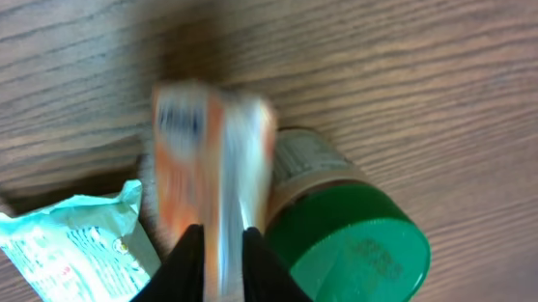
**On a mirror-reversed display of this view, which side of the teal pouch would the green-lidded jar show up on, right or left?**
Left

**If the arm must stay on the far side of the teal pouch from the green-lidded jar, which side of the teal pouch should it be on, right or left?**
Left

